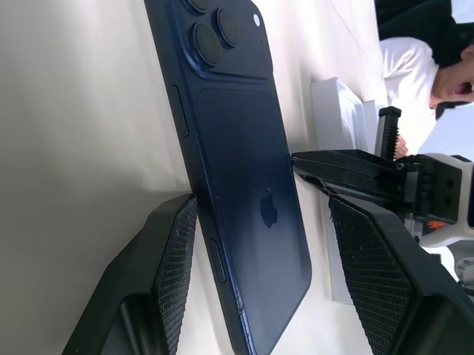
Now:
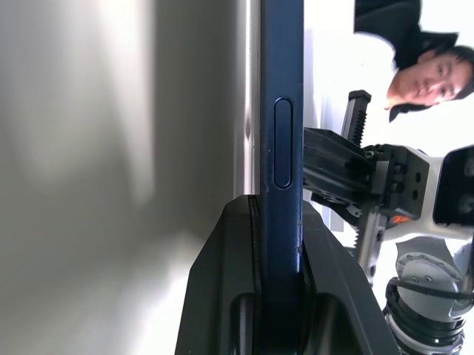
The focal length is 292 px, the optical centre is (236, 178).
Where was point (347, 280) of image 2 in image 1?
on the gripper
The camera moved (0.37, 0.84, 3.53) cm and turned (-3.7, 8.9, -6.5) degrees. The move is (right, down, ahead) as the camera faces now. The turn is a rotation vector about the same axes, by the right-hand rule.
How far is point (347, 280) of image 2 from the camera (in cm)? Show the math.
Same point in image 1: it moves with the camera, so can't triangulate
Estimated depth ≈ 6.2 cm
